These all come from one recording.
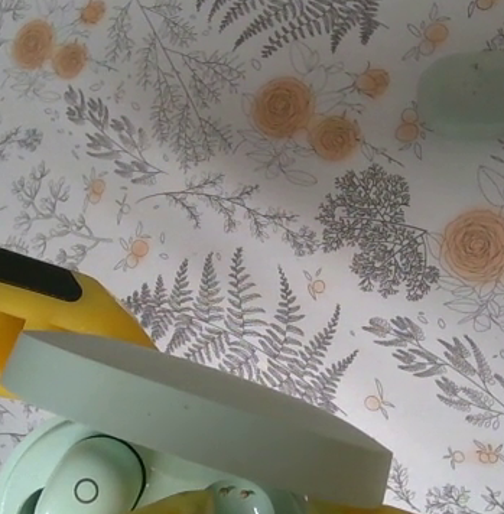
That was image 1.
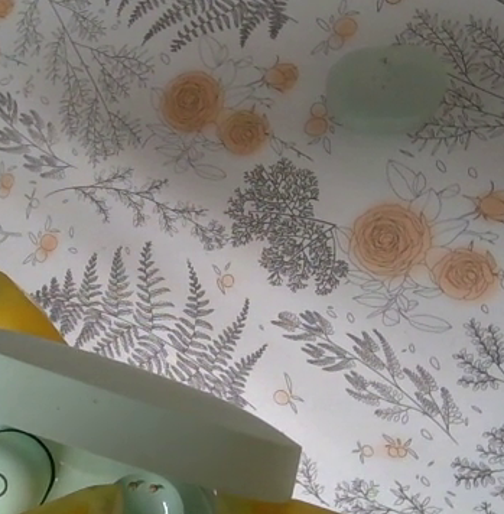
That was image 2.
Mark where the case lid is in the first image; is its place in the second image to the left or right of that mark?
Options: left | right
left

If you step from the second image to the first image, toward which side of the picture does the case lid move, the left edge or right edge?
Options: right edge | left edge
right edge

